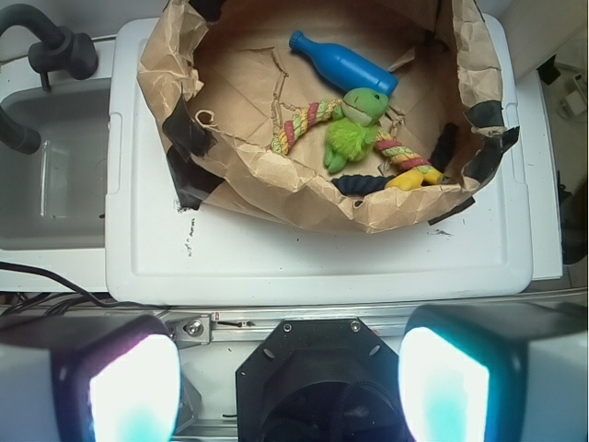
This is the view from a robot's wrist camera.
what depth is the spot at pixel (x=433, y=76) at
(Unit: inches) 10.8 in
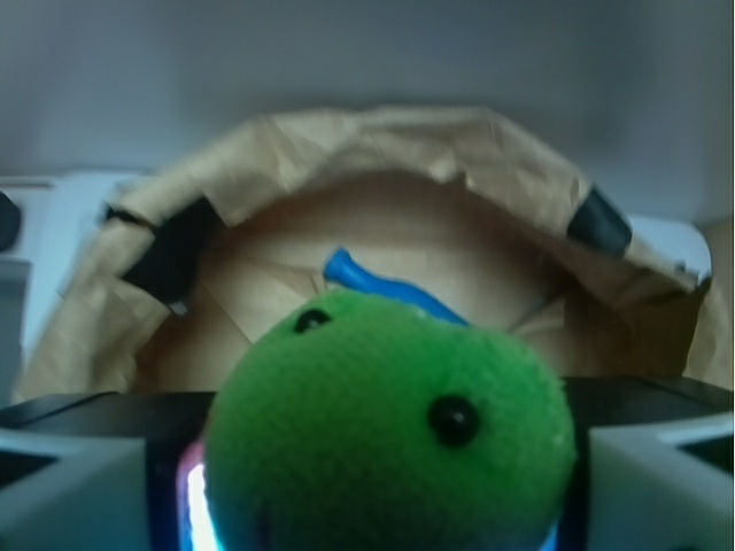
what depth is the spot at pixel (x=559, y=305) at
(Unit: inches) 8.3 in
